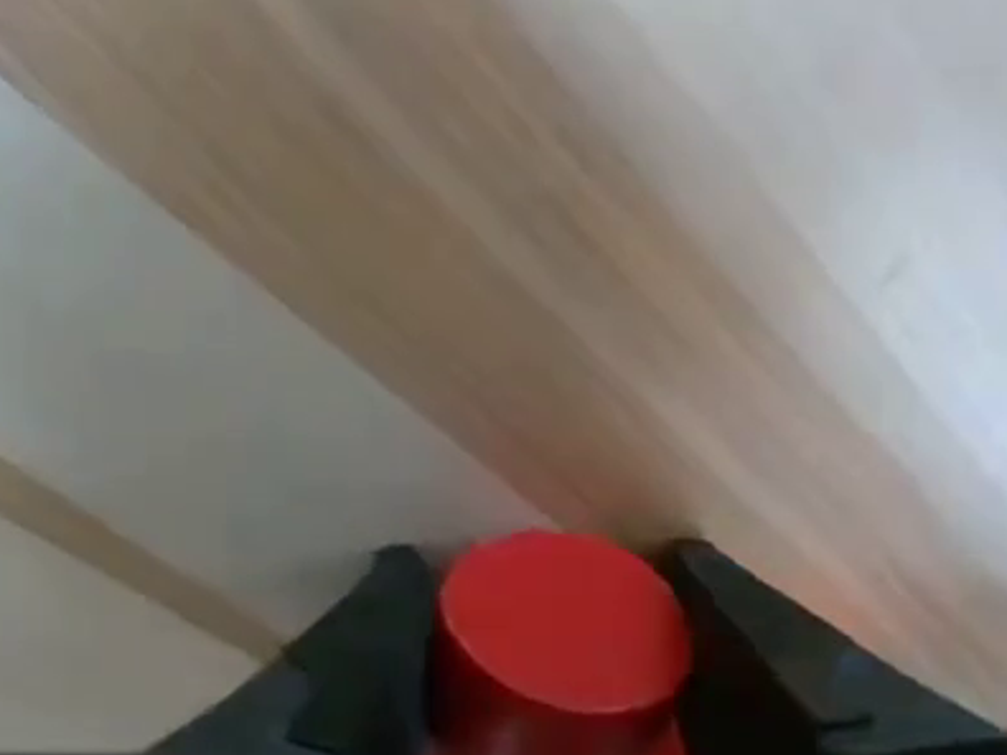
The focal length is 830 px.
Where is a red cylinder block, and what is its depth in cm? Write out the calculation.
Position in the image: (555, 639)
Endpoints: (431, 710), (658, 735)
Size in pixels = √((658 − 431)² + (735 − 710)²) = 228 px
True size ≈ 2.4 cm
Distance = focal length × true size ÷ size in pixels = 830 × 2.4 ÷ 228 = 8.7 cm
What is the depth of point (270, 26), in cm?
7.3
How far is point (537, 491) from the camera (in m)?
0.104
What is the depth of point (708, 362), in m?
0.097
